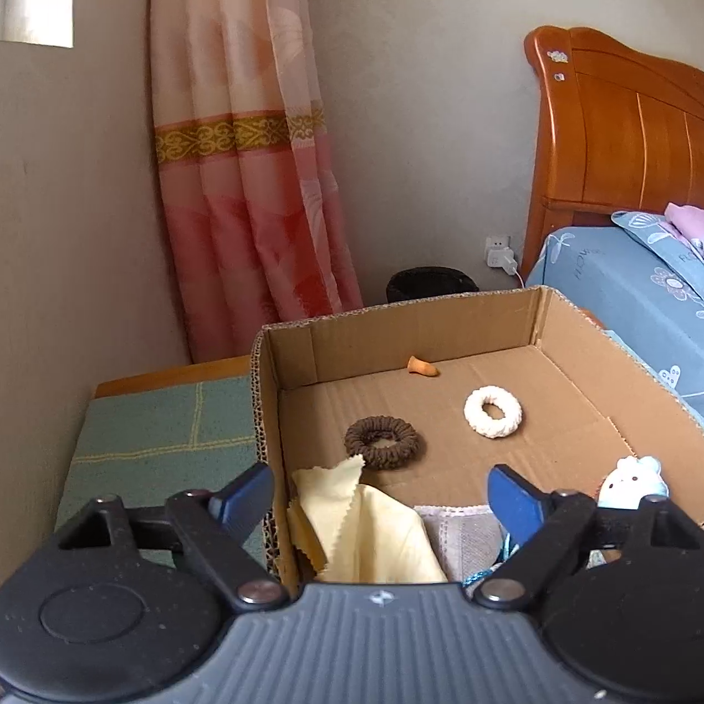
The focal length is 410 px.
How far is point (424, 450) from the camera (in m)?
0.28
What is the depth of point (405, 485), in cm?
25.2
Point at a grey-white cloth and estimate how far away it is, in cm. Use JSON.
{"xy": [458, 532], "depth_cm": 19.8}
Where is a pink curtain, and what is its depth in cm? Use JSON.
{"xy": [248, 183], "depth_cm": 61.2}
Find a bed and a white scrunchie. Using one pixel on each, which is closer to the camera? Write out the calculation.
Bed: pixel (691, 311), depth ≈ 69.5 cm
White scrunchie: pixel (493, 412), depth ≈ 30.1 cm
Depths: 30.1 < 69.5
Closer: white scrunchie
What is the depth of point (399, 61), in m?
0.85
